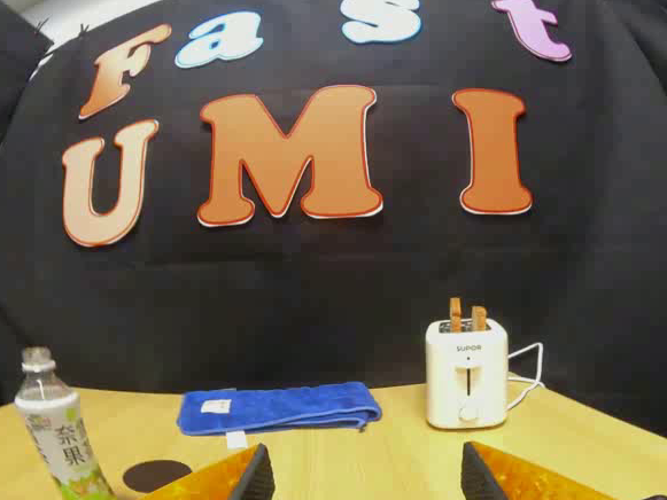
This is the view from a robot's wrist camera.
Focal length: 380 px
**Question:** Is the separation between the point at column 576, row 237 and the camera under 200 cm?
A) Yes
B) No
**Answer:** A

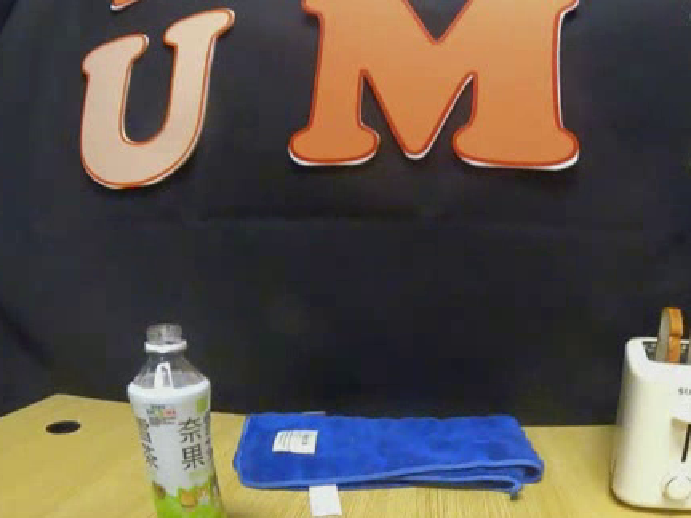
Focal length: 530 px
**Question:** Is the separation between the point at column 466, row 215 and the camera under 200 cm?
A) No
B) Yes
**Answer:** B

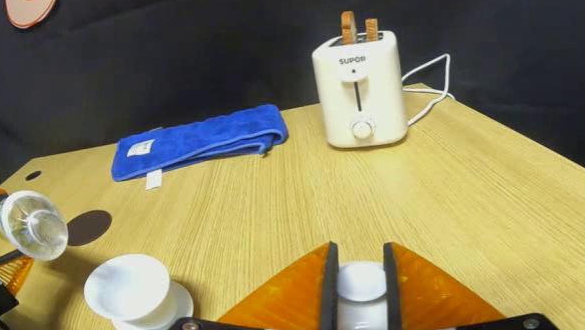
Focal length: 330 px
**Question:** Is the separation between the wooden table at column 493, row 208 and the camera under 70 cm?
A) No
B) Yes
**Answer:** B

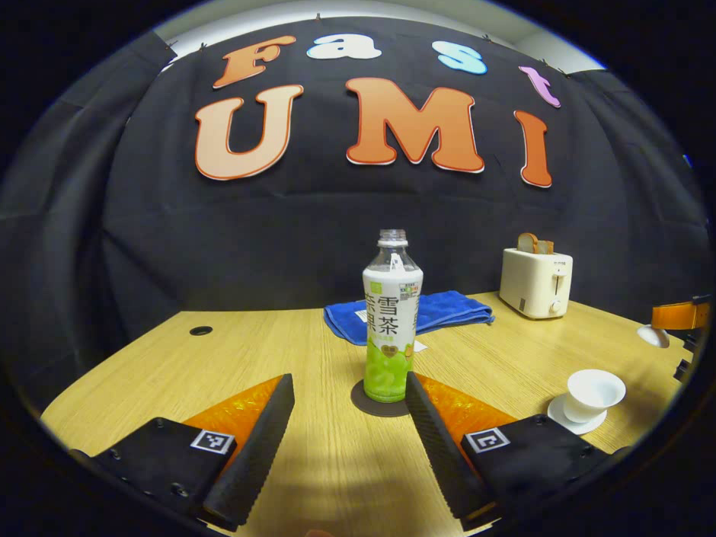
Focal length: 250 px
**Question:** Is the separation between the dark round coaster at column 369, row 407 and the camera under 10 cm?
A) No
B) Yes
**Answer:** A

